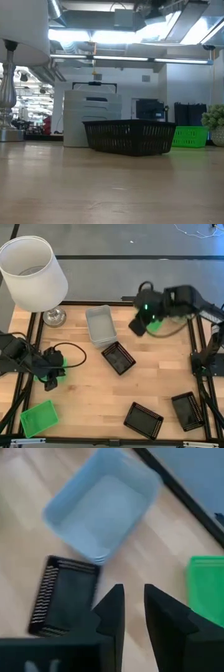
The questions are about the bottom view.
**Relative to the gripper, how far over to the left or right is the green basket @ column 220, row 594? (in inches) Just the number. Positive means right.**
8.7

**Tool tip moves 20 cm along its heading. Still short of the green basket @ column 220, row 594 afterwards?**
yes

